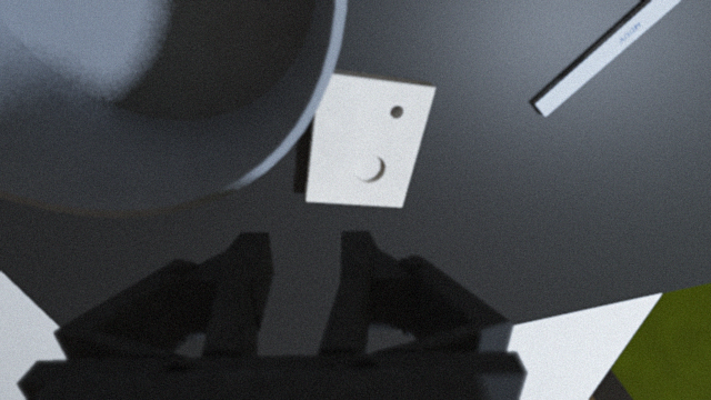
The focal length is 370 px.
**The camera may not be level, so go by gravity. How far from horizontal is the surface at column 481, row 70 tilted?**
0 deg

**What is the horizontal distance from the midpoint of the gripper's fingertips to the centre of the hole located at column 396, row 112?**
4.9 cm

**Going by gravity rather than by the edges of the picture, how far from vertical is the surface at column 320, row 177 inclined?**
90 deg

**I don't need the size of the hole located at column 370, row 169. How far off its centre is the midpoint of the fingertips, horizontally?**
3.5 cm

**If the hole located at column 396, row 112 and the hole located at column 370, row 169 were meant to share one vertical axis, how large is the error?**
3.3 cm

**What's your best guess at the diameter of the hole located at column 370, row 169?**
1.7 cm

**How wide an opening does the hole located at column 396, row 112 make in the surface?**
0.7 cm

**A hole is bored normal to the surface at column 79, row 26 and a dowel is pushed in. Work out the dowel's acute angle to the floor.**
90 deg

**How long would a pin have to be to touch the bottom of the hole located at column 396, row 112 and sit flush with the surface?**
0.8 cm

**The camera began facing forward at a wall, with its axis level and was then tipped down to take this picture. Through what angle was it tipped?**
55 deg

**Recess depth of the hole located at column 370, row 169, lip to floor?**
0.3 cm

